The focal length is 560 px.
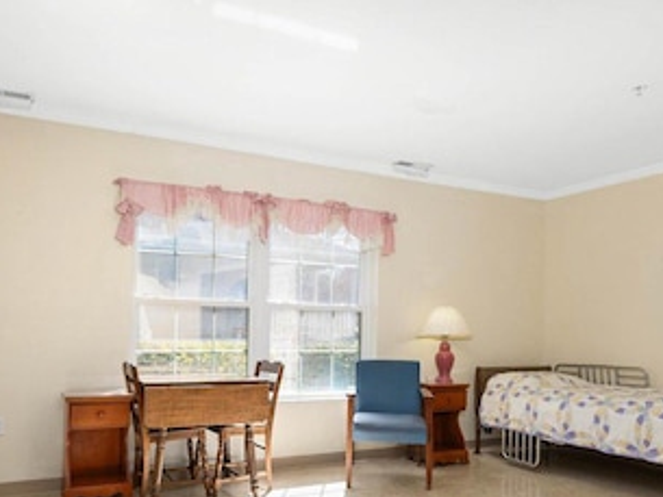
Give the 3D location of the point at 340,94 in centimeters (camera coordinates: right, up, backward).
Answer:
(5, 88, -351)

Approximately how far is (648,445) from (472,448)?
1756 mm

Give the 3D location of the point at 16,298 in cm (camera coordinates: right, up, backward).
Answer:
(-197, -33, -349)

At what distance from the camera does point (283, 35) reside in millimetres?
2852

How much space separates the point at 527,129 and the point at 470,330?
6.12 feet

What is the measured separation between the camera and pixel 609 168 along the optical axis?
4.87 meters

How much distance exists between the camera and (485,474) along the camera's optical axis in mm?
4077

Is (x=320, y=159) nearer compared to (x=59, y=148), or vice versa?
(x=59, y=148)

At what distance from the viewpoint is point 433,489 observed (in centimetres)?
364

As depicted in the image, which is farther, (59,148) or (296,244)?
(296,244)

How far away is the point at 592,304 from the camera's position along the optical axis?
5054 mm

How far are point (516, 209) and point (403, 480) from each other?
2915 millimetres

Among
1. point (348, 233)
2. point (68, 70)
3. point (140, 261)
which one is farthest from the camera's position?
point (348, 233)

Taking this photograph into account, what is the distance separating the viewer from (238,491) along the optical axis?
3.49 metres

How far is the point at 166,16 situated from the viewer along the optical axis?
2708 mm

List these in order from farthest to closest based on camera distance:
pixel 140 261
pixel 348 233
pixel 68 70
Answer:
pixel 348 233 > pixel 140 261 > pixel 68 70

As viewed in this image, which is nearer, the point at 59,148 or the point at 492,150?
the point at 59,148

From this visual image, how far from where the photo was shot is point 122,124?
3.94 m

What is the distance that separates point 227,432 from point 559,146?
316cm

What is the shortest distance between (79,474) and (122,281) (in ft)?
4.19

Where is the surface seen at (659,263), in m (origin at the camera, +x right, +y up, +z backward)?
(2.63, -0.15, -4.58)

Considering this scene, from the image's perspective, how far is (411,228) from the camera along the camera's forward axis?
496 centimetres

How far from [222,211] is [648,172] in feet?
11.3
